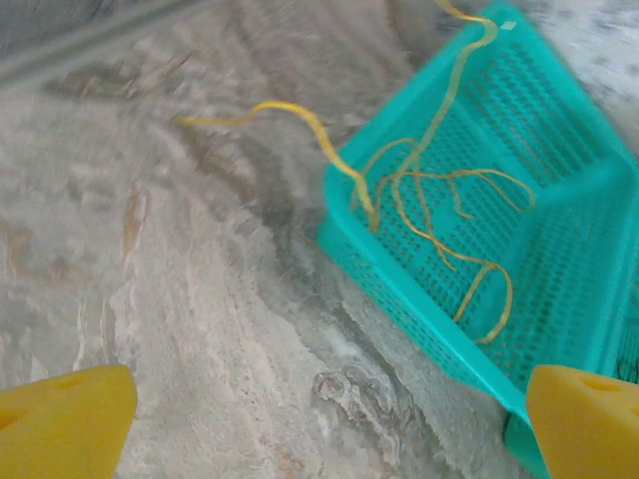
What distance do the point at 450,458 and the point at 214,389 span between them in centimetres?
22.2

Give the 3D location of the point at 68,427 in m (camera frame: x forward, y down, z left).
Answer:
(0.072, 0.035, 0.048)

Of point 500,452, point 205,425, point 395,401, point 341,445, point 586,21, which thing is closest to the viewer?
point 205,425

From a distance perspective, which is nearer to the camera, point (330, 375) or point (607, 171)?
point (330, 375)

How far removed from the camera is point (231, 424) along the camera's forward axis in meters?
0.273

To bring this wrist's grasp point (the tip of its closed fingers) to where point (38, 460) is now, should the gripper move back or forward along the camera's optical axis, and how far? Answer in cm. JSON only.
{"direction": "back", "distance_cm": 2.7}

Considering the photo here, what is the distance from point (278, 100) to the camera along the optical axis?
1.198ft

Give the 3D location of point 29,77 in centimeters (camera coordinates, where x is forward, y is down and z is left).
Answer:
(27.7, -11.6, 21.1)

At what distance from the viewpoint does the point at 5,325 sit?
231mm

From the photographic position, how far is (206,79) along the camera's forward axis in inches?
13.26

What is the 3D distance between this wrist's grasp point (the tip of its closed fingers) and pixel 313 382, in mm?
229

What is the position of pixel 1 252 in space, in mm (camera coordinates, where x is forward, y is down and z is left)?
(239, 8, 199)

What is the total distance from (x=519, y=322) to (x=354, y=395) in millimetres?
179

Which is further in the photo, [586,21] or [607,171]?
[607,171]

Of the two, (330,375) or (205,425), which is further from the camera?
(330,375)

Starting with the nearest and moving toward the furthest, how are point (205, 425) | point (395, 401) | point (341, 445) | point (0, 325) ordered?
point (0, 325), point (205, 425), point (341, 445), point (395, 401)

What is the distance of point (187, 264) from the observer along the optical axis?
0.288m

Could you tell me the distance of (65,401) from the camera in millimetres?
72

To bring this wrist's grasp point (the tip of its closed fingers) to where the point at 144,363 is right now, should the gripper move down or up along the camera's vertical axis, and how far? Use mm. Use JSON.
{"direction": "down", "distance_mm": 47}

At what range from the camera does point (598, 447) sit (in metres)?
0.071

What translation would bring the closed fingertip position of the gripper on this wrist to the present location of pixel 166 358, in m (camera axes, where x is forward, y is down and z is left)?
(0.173, 0.046, 0.109)

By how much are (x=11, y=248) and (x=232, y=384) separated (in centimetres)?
16.7

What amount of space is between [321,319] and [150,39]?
0.274 metres

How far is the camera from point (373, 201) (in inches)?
14.92

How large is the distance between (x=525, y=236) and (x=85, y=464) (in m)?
0.488

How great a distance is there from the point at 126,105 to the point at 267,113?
0.380ft

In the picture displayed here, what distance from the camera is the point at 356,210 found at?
366mm
